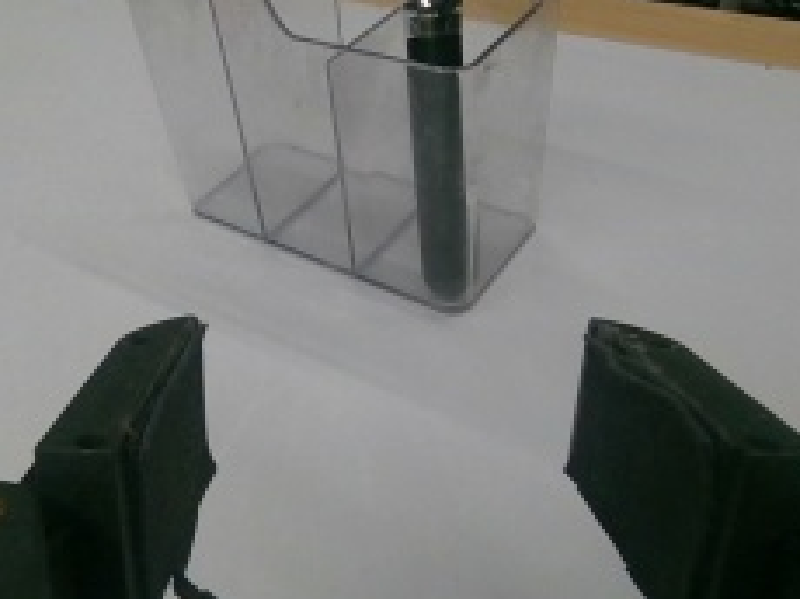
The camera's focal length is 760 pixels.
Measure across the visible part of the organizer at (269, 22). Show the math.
Real size ~ 13.2 cm
Edge pixels: (165, 125), (544, 125)
Size in pixels = 544 - 165 = 379 px
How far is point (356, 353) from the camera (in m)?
0.248
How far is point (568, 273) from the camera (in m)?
0.262
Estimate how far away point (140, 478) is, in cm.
7.4
